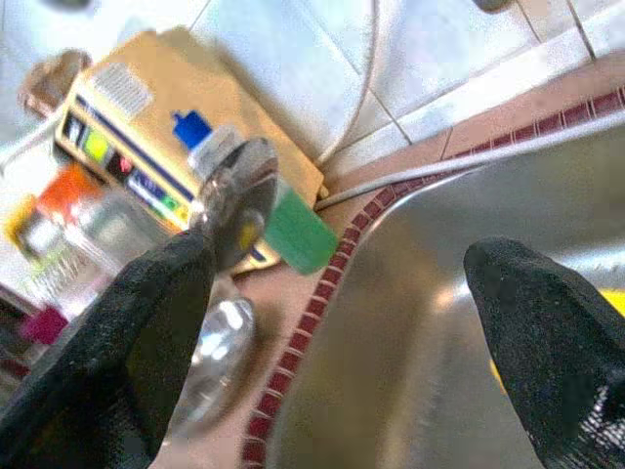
Question: How far away does the spot at (160, 234) sit from the point where this was shot? Roughly is fine.
Answer: 469 millimeters.

Question: Depth of the spot at (470, 36) from the viewer? Roughly is fine.
Answer: 348 millimeters.

Question: Looking at this photo, is the spot at (231, 74) or the spot at (529, 59) farther from where the picture was taken?
Answer: The spot at (231, 74).

Question: What is the distance between the camera and the spot at (261, 264)? Roughly is fine.
Answer: 452 millimeters.

Question: What margin of depth does the spot at (502, 93) have over the spot at (180, 238)? Roughly is fine.
Answer: 275 millimeters.

